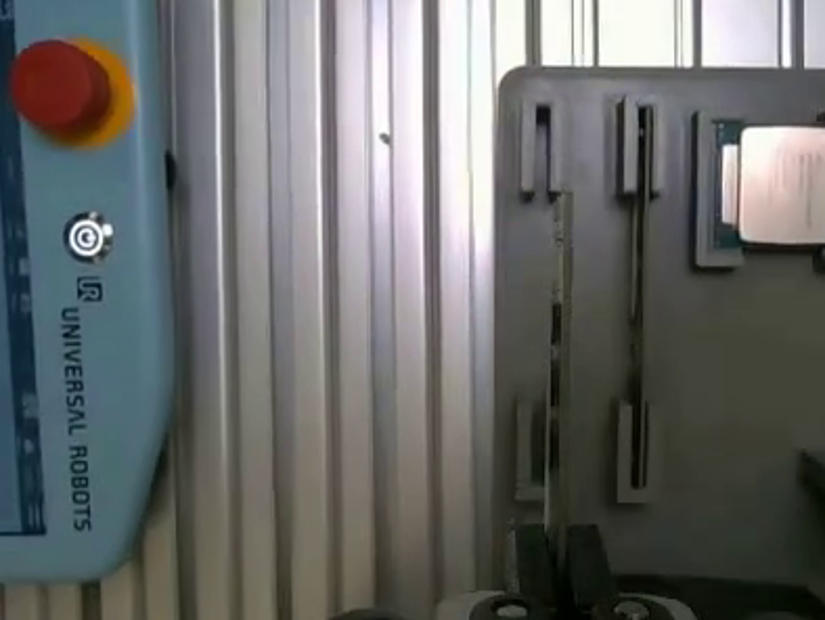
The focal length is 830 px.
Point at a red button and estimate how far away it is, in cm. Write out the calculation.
Location: (59, 84)
Opposite edges: (60, 40), (60, 135)
Apparent size = 135 - 40 = 95 px
Real size ≈ 3.0 cm
Depth = focal length × real size / apparent size = 830 × 3.0 / 95 = 26.2 cm
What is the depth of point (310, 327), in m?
0.324
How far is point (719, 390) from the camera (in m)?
0.313
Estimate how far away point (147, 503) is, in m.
0.328
